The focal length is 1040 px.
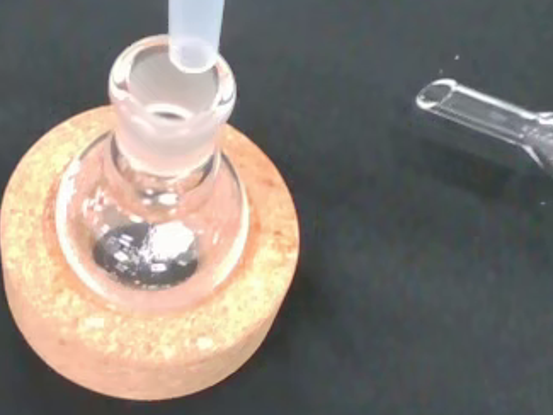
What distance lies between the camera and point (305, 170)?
325 millimetres

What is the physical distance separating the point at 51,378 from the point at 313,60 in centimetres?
14.0

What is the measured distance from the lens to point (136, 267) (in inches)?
10.17

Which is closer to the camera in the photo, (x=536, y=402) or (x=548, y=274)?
(x=536, y=402)

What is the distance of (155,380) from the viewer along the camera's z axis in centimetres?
26.5

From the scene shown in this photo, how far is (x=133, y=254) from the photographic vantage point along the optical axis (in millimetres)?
257

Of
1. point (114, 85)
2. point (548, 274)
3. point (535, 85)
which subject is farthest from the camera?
point (535, 85)

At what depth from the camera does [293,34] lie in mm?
353

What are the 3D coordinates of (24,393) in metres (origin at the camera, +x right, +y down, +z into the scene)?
(-0.067, 0.050, 0.272)

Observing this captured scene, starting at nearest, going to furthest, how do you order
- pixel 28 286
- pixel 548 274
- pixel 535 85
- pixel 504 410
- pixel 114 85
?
pixel 114 85 → pixel 28 286 → pixel 504 410 → pixel 548 274 → pixel 535 85

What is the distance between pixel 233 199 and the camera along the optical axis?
266 millimetres

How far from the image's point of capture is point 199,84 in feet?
0.73

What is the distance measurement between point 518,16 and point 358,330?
5.56 inches

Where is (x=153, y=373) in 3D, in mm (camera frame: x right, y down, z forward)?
(-31, 42, 262)

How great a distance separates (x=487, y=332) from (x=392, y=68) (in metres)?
0.10

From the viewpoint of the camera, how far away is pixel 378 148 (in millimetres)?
335

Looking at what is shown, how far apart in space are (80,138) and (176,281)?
0.05m

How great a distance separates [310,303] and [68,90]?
10.1 cm

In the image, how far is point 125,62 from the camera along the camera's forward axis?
22.4 cm

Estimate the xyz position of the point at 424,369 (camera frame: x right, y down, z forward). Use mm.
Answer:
(42, 47, 299)

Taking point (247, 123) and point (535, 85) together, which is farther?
point (535, 85)

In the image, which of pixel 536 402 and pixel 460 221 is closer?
pixel 536 402

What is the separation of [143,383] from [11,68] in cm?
11.6
